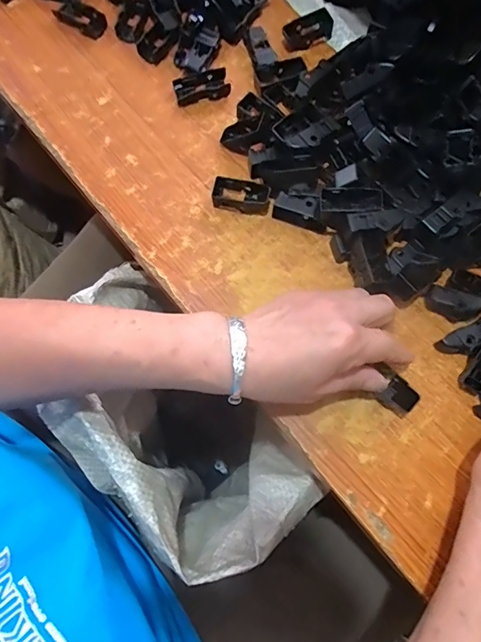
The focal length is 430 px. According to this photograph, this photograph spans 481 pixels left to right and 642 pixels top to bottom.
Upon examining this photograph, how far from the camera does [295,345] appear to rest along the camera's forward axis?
0.283 meters

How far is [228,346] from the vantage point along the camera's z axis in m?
0.286

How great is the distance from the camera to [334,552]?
404 millimetres

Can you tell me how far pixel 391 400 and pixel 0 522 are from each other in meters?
0.278

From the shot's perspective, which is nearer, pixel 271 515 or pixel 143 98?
pixel 271 515

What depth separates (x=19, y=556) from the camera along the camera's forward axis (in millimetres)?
246

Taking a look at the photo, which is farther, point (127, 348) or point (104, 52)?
point (104, 52)

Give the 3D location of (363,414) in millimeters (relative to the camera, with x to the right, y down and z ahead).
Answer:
(99, 75, 347)

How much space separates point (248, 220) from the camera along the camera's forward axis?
39.4cm

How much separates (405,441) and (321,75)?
0.345 m

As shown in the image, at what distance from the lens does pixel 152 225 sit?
392 mm

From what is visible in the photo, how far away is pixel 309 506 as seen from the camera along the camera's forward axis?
383 millimetres

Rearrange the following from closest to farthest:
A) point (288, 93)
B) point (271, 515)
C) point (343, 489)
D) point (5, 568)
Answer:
1. point (5, 568)
2. point (343, 489)
3. point (271, 515)
4. point (288, 93)

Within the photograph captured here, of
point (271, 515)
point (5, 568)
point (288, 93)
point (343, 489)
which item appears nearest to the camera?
point (5, 568)

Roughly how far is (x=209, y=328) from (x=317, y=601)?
0.283 metres

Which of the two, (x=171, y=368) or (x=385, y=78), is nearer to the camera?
(x=171, y=368)

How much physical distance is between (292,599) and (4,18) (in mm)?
646

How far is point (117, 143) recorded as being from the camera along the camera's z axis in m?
0.416

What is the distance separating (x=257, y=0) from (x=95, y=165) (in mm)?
252

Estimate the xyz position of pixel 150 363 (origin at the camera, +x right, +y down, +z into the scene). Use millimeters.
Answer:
(-59, 28, 284)

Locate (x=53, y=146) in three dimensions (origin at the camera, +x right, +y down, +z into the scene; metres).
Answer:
(-0.177, -0.164, 0.410)

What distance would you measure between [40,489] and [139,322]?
0.412ft

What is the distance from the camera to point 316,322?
28.8 centimetres
